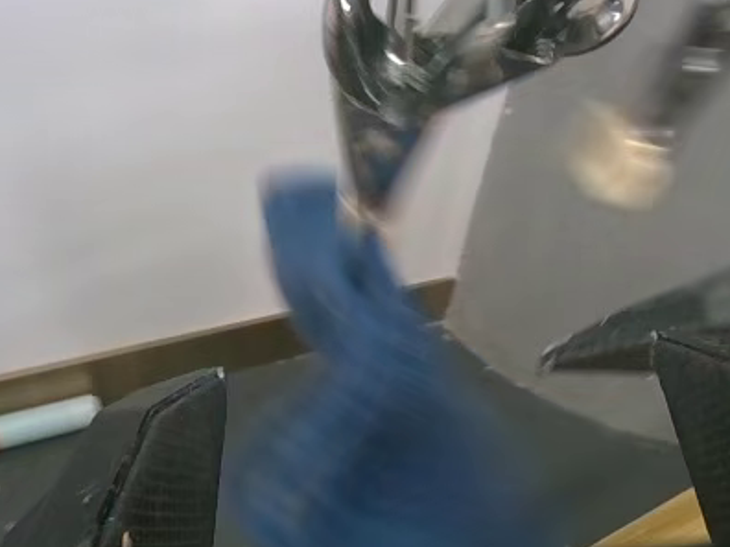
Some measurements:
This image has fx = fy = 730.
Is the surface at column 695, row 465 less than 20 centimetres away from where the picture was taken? Yep.
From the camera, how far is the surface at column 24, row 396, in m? The surface at column 24, row 396 sits about 0.996 metres away.
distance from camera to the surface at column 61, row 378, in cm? Maybe 100.8 centimetres.
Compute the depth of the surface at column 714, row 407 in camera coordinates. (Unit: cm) 8.7 centimetres or so.
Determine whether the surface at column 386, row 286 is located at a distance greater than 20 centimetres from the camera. Nope.
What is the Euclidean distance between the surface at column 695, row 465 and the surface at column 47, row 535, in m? It comes to 0.078 metres.
